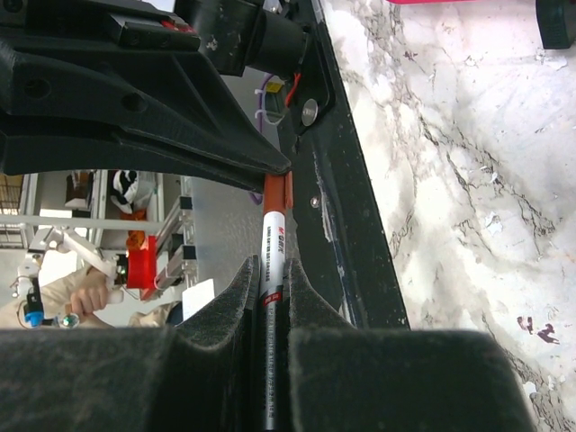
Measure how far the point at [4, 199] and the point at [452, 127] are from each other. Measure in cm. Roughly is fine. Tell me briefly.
Around 215 centimeters, point to point.
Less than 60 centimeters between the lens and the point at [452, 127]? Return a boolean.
true
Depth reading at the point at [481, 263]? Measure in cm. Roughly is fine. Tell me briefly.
Approximately 22 centimeters.
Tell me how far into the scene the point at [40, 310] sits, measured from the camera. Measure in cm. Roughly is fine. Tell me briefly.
About 76 centimeters.
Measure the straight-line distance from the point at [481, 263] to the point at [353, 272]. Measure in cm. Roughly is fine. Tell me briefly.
About 12 centimeters apart.
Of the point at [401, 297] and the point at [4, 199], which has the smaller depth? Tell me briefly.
The point at [401, 297] sits closer.
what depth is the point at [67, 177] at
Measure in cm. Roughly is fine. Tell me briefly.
That's 216 centimeters.
